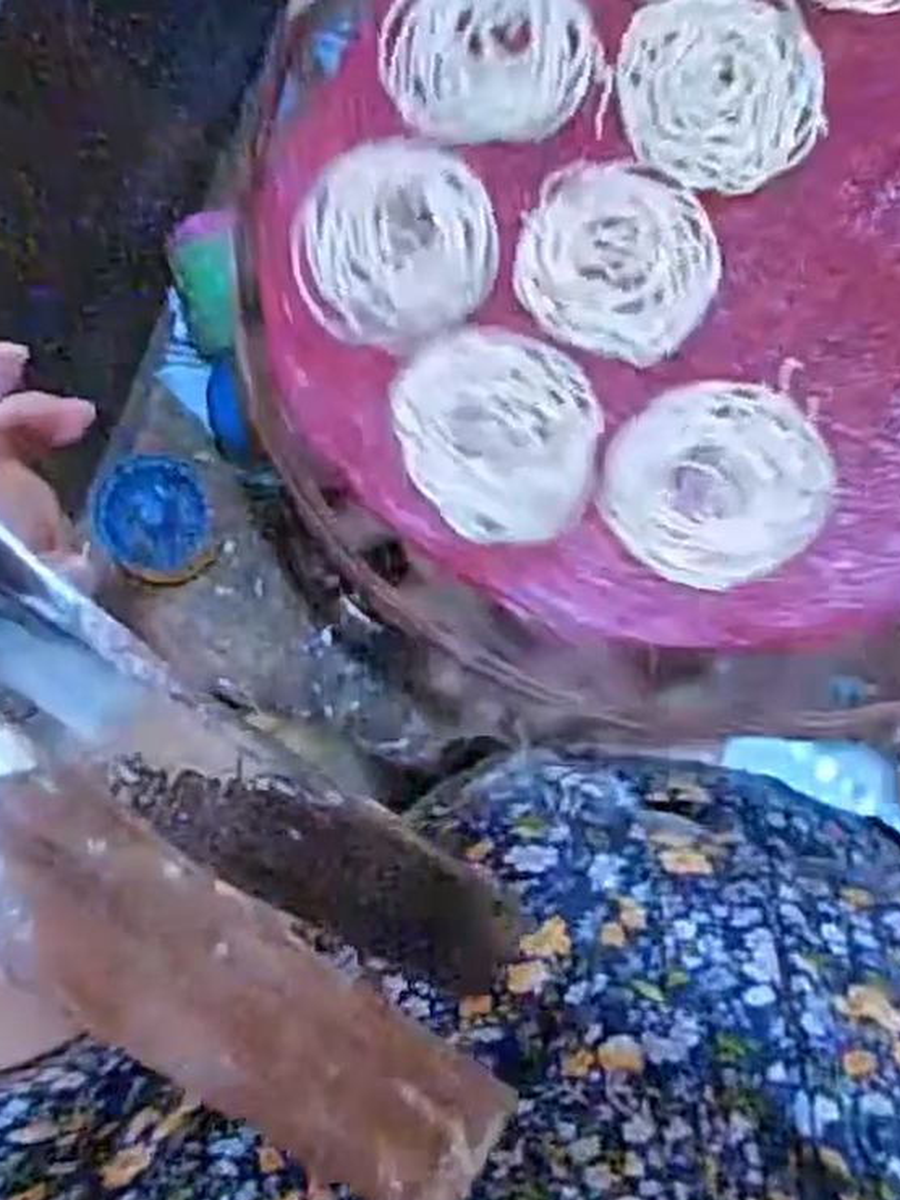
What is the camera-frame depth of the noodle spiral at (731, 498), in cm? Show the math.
Opposite edges: (599, 486), (837, 486)
Actual size across the line of sight ≈ 8.8 cm
Size in the image = 837 - 599 = 238 px
Focal length ≈ 1130 px
Depth = focal length × actual size / size in the image = 1130 × 8.8 / 238 = 41.8 cm
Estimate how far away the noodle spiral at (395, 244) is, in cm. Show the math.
Opposite edges: (394, 137), (394, 353)
Actual size across the line of sight ≈ 8.3 cm
Size in the image = 353 - 137 = 216 px
Depth = focal length × actual size / size in the image = 1130 × 8.3 / 216 = 43.4 cm
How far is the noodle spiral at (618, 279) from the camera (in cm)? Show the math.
Opposite edges: (513, 266), (721, 266)
Actual size across the line of sight ≈ 7.9 cm
Size in the image = 721 - 513 = 208 px
Depth = focal length × actual size / size in the image = 1130 × 7.9 / 208 = 42.9 cm
